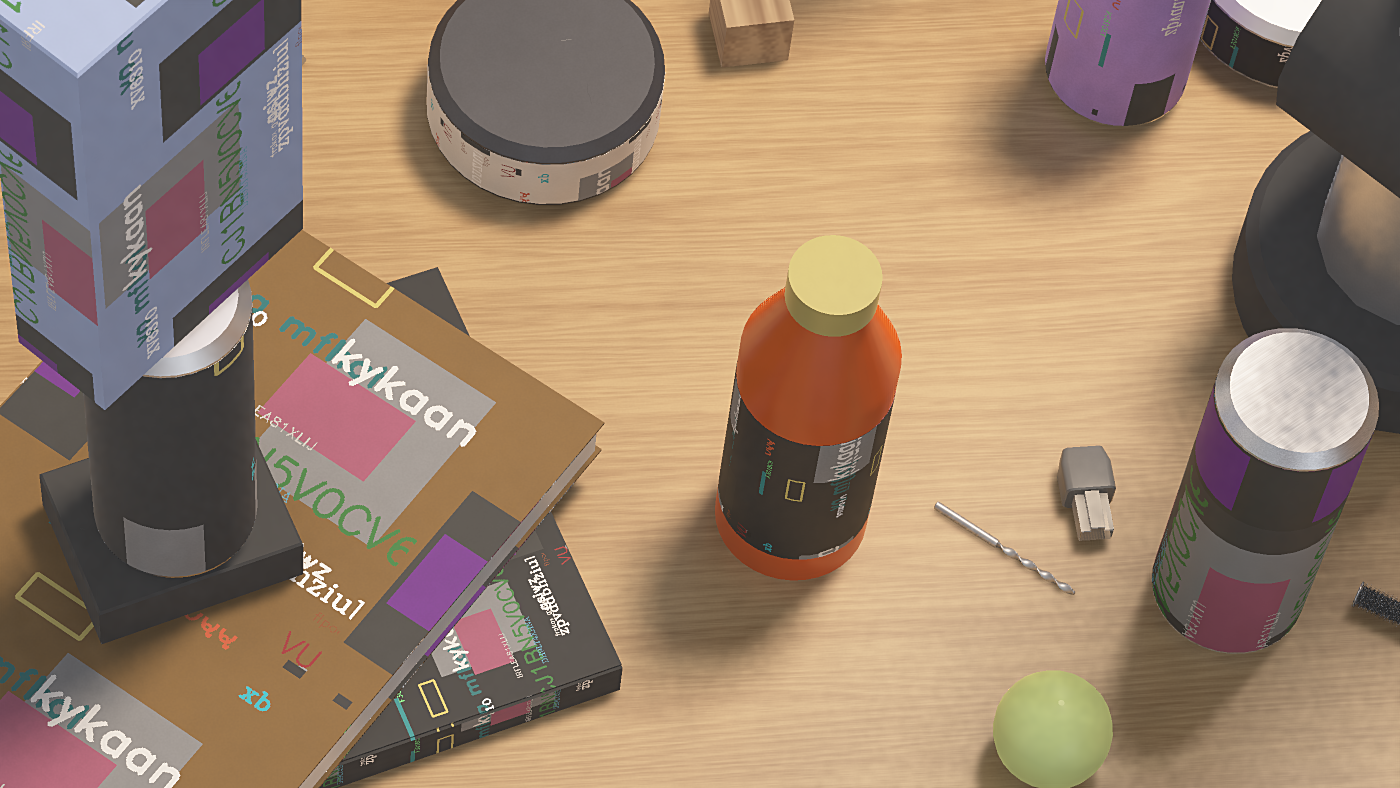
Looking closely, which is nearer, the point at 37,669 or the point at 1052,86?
the point at 37,669

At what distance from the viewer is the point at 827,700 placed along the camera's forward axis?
4.872ft

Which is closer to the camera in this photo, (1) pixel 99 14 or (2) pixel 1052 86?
(1) pixel 99 14

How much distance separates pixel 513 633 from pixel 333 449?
87 mm

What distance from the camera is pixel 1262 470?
139.9 centimetres

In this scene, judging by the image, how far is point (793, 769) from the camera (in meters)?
1.47

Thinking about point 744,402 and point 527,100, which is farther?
point 527,100

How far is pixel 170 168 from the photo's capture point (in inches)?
48.61

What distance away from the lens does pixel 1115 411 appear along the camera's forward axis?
5.094 feet

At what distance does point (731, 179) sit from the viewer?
62.66 inches

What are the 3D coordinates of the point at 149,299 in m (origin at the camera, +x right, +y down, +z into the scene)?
(-0.160, -0.027, 1.278)

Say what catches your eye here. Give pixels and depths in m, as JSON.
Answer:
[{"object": "cube", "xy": [751, 30], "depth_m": 1.600}]

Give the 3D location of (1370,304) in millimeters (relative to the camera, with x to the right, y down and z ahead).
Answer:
(235, -31, 1537)

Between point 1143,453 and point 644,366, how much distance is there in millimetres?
178

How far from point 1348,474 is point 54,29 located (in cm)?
47.0

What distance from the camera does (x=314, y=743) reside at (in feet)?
4.67

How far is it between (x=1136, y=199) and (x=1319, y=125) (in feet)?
0.45

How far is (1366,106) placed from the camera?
4.753 ft
